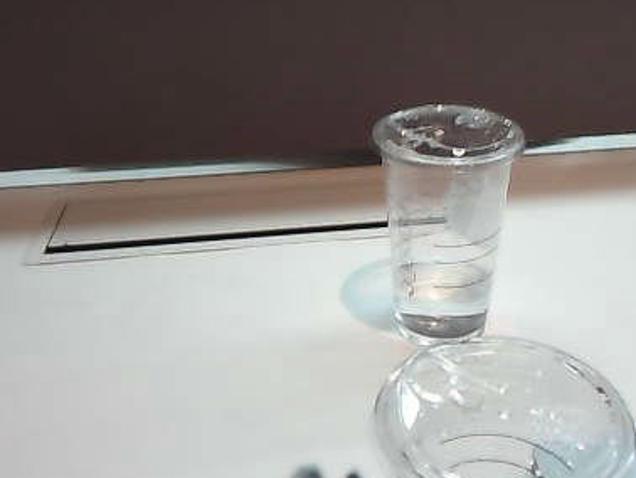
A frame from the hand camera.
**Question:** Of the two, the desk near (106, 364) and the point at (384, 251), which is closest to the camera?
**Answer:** desk near (106, 364)

